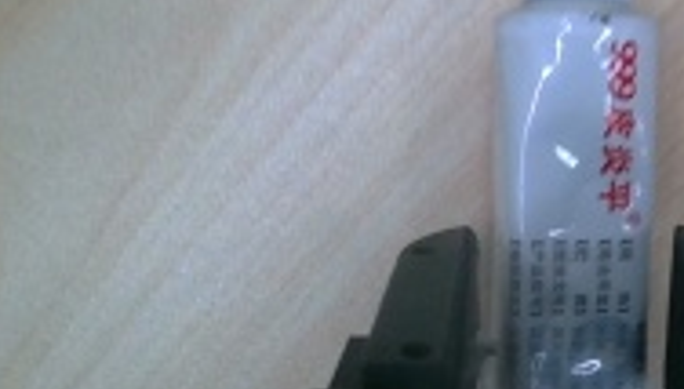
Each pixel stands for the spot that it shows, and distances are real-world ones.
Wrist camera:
### How far are the spot at x=543, y=136 and the spot at x=562, y=205 from each other?
14 millimeters

### How do the spot at x=623, y=227 and the spot at x=56, y=376 compare, which is closer to the camera?
Options: the spot at x=623, y=227 | the spot at x=56, y=376
the spot at x=623, y=227

### Measure the spot at x=613, y=274 to the spot at x=56, y=376, straight line.
Options: 652 millimeters | 170 millimeters | 333 millimeters | 87 millimeters
87 millimeters

### How far is the spot at x=89, y=154 from where the picture was taken?
Options: 127 millimeters | 62 millimeters
127 millimeters

### What's the camera's distance to the spot at x=562, y=205?
Options: 94 millimeters | 207 millimeters
94 millimeters

### what depth is the spot at x=613, y=274 at
Options: 88 millimeters | 129 millimeters
88 millimeters

